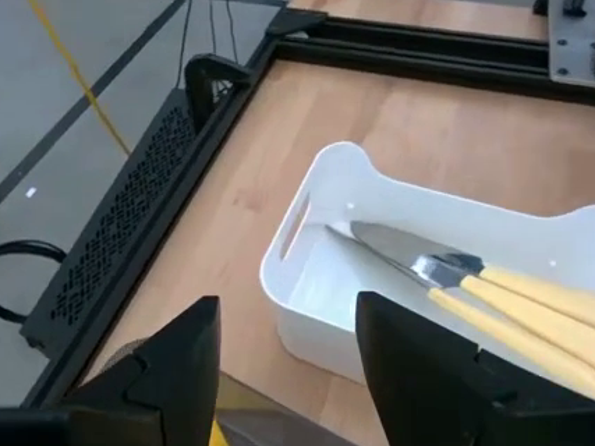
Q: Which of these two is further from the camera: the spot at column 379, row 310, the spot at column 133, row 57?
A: the spot at column 133, row 57
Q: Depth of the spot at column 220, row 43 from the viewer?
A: 2084 millimetres
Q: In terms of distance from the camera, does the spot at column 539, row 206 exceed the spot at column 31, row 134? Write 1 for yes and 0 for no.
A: 0
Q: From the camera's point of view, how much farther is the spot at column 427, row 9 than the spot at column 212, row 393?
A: 489 millimetres
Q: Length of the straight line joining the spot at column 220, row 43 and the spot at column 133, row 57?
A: 412 millimetres
